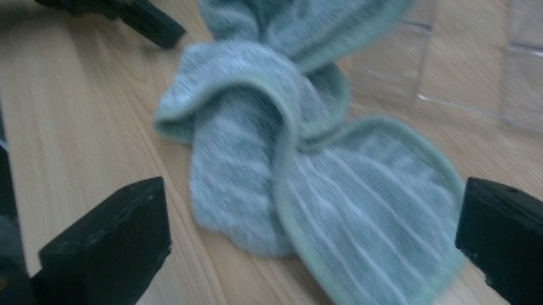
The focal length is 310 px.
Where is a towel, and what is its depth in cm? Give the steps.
Position in the image: (319, 187)
Opposite edges: (191, 170), (453, 170)
Size in pixels = 453 - 191 = 262 px
Real size ≈ 14.0 cm
Depth = focal length × real size / size in pixels = 310 × 14.0 / 262 = 16.6 cm
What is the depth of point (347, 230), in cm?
15.1
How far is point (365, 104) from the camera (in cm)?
20.7
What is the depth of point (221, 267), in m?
0.161
